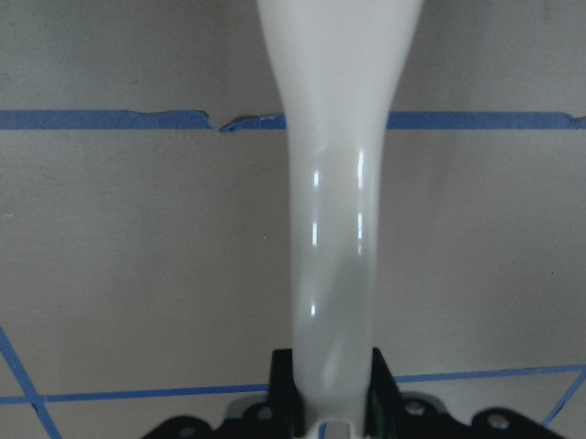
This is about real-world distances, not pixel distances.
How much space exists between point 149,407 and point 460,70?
1.128 feet

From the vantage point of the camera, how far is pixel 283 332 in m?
0.318

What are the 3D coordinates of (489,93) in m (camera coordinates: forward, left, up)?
(0.216, -0.099, 0.063)

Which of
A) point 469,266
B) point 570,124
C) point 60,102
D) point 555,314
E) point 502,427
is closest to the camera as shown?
point 502,427

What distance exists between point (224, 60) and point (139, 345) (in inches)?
8.55

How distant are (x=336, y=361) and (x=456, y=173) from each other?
15.9 centimetres

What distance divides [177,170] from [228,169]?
0.027 metres

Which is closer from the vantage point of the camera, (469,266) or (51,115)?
(51,115)

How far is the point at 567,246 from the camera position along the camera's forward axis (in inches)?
11.29

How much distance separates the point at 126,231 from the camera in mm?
250

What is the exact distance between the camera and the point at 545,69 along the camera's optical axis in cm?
21.1

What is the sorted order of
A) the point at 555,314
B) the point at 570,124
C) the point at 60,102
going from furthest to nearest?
the point at 555,314 > the point at 570,124 > the point at 60,102

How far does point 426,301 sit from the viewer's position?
310mm

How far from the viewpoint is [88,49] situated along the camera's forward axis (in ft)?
0.619

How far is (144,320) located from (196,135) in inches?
5.82

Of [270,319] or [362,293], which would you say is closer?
[362,293]

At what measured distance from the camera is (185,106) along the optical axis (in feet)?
0.682

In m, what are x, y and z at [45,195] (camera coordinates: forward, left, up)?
(0.231, 0.133, 0.013)

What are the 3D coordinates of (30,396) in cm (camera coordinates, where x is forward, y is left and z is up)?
(33.9, 20.9, -14.1)

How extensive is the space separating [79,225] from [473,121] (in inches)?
8.85

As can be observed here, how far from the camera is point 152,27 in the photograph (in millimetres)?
185

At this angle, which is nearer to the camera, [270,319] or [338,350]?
[338,350]

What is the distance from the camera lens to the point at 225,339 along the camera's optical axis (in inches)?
12.47
